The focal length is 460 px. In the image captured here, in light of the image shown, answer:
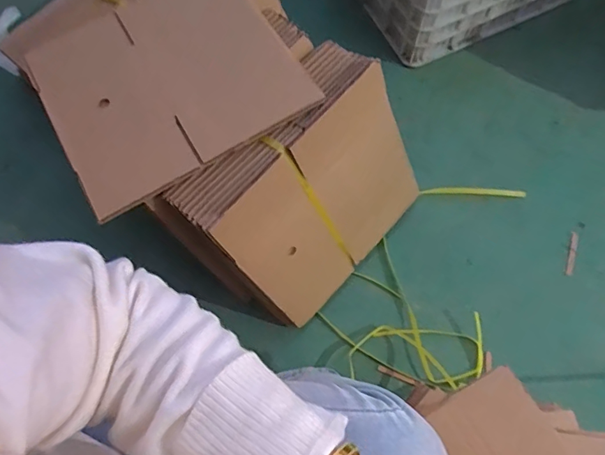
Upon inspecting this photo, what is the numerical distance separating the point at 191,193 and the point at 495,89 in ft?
2.331

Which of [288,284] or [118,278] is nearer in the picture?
[118,278]

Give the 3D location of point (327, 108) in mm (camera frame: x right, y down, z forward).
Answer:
(35, -165, 647)

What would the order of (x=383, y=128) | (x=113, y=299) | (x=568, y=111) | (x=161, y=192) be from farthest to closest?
(x=568, y=111) → (x=383, y=128) → (x=161, y=192) → (x=113, y=299)

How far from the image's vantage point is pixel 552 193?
0.908 metres

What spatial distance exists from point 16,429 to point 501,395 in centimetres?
48.1

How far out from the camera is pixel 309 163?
2.194ft

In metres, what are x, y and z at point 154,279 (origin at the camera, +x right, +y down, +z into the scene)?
(-0.093, 0.033, 0.291)

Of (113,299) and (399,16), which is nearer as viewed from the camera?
(113,299)

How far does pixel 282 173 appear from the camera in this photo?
63.9cm

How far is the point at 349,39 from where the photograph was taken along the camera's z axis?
3.177ft

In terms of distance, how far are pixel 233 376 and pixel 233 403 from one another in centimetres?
1.4

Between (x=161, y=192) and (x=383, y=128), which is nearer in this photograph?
(x=161, y=192)

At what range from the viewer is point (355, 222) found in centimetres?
80.2

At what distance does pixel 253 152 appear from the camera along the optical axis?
63.3 cm

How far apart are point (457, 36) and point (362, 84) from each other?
483 millimetres

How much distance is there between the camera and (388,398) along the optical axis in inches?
14.56

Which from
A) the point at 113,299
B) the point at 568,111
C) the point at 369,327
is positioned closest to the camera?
the point at 113,299

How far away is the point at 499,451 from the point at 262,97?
552 mm

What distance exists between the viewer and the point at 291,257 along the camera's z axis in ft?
2.426

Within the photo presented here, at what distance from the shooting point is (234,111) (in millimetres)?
701

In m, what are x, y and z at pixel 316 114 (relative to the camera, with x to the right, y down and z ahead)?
(0.019, -0.157, 0.645)

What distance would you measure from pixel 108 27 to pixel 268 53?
9.90 inches
